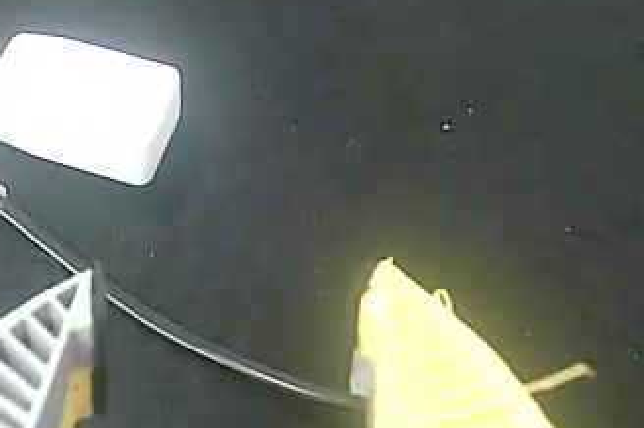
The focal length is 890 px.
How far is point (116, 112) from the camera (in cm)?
23.1
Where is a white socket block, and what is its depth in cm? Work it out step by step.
Position in the image: (83, 105)
Opposite edges: (55, 162), (89, 43)
Size in the image = sqrt((89 - 55)^2 + (162 - 43)^2) = 124 px
Physical size: about 3.3 cm
Distance = focal length * physical size / size in the image = 890 * 3.3 / 124 = 23.7 cm
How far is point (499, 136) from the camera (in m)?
0.27
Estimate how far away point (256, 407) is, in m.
0.21
